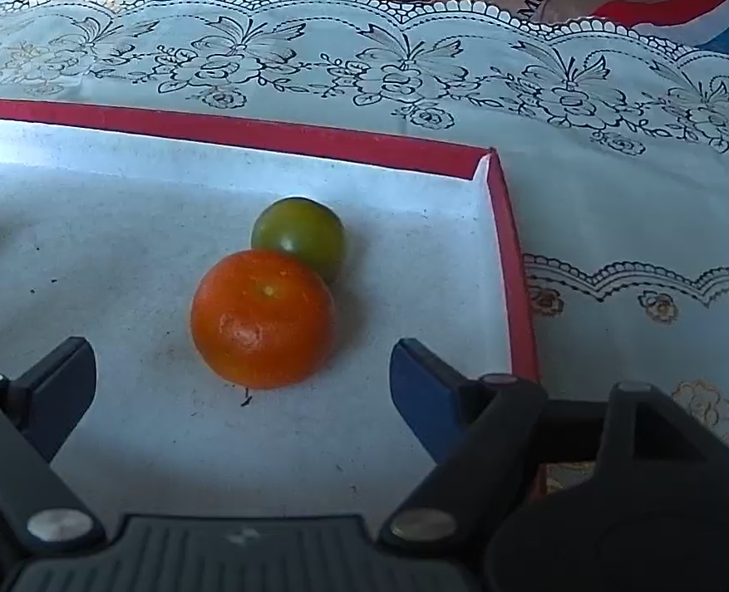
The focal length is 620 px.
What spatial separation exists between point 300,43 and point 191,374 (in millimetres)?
301

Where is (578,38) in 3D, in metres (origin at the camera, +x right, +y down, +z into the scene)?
(0.185, -0.201, 0.459)

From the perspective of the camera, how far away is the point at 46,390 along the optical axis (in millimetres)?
98

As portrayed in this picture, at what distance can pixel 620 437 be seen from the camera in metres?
0.078

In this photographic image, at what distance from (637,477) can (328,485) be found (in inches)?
4.49

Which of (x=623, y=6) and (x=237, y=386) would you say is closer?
(x=237, y=386)

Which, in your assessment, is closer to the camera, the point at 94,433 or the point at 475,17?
the point at 94,433

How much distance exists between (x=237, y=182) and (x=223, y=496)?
149 millimetres

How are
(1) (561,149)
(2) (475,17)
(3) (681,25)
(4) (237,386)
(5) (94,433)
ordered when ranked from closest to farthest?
1. (5) (94,433)
2. (4) (237,386)
3. (1) (561,149)
4. (2) (475,17)
5. (3) (681,25)

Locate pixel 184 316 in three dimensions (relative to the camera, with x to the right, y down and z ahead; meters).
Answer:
(-0.062, 0.008, 0.210)

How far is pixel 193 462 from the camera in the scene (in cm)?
16.9

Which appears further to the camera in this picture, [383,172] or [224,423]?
[383,172]

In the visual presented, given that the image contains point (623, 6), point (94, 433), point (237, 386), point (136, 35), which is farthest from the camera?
point (623, 6)

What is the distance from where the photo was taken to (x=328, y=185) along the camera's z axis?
263 millimetres

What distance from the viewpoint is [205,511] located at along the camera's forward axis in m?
0.159

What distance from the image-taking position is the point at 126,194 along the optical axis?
0.258 m

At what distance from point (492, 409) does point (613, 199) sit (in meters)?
0.238

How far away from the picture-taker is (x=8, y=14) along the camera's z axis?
448mm

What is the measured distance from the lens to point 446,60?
0.414 meters

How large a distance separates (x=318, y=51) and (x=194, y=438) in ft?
1.044

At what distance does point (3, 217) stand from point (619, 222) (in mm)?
285

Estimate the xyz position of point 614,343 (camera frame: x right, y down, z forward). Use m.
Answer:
(0.095, 0.020, 0.220)

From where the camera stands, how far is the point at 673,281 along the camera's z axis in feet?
0.819
